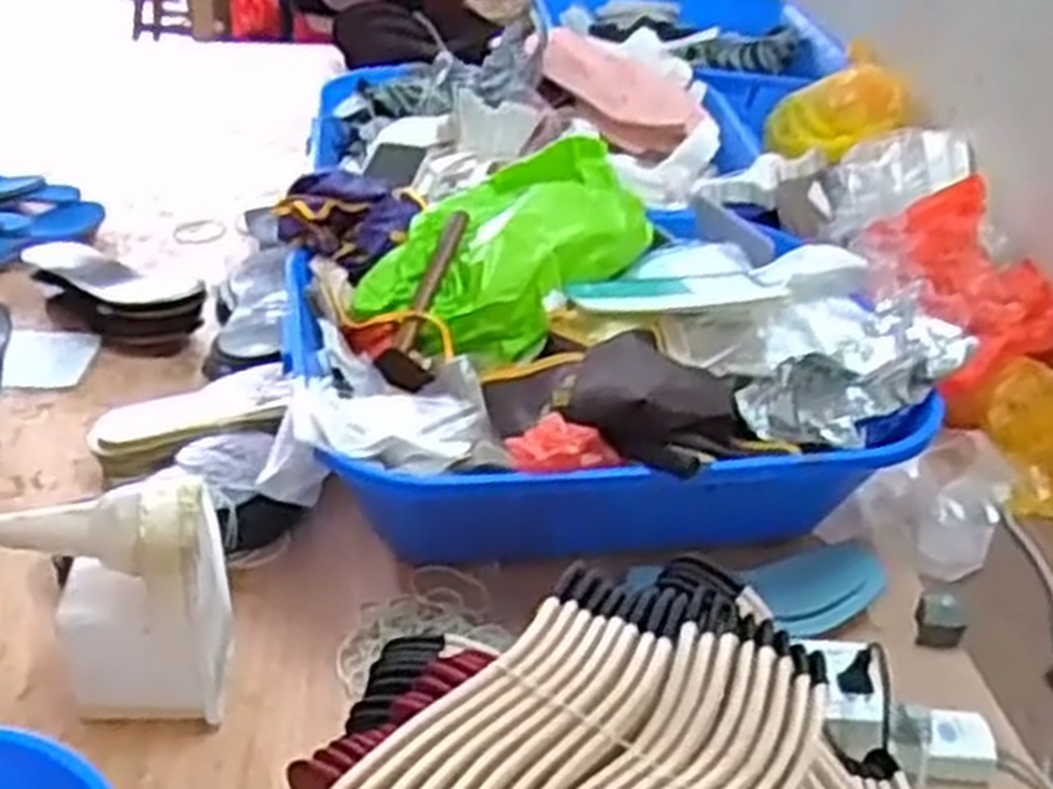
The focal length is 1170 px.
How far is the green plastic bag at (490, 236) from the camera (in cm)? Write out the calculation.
Edge pixels: (415, 343), (611, 159)
Actual size ≈ 28.2 cm
Size in pixels = sqrt((611 - 415)^2 + (343 - 159)^2) = 269 px
Distance from the camera = focal length * actual size / size in pixels = 1170 * 28.2 / 269 = 122.7 cm
